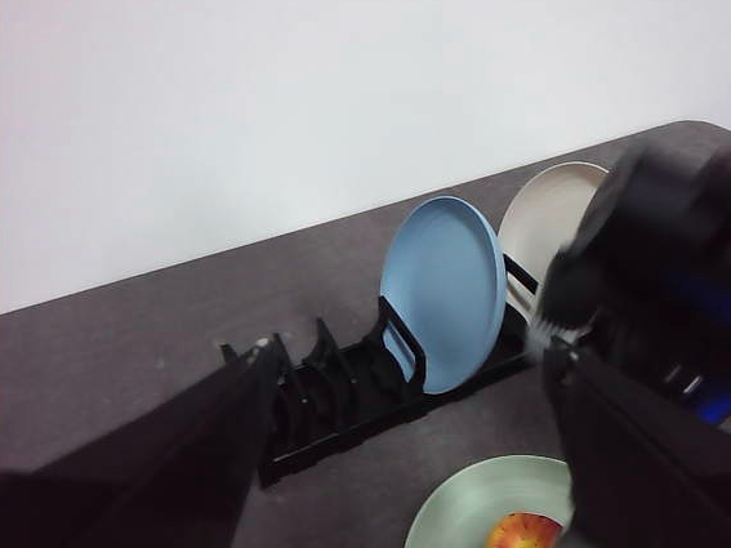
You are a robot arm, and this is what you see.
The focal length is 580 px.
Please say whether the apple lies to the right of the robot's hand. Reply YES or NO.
YES
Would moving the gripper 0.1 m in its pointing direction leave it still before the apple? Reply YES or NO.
YES
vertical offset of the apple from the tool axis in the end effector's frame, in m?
down 0.263 m
